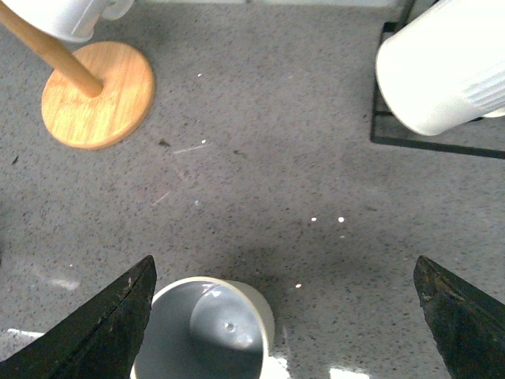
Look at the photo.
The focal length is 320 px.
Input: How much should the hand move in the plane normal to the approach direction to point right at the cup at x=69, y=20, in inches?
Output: 5.5 in left, 2.6 in up.
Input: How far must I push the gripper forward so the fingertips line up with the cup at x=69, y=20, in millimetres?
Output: About 176 mm.
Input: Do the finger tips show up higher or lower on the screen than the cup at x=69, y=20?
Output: Lower.
